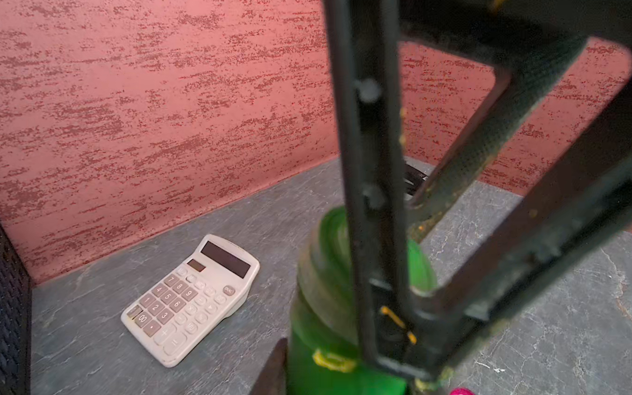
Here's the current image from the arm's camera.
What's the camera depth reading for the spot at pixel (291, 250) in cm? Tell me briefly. The camera is 52.5cm from the spot at pixel (291, 250).
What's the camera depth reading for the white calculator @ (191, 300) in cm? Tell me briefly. The camera is 42.8cm from the white calculator @ (191, 300).
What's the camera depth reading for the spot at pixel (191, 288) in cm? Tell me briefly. The camera is 44.3cm from the spot at pixel (191, 288).
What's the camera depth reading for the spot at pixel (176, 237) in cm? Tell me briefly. The camera is 57.9cm from the spot at pixel (176, 237).
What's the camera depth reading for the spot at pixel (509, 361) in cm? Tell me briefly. The camera is 34.0cm from the spot at pixel (509, 361).
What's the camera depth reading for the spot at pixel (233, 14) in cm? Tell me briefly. The camera is 57.1cm from the spot at pixel (233, 14).
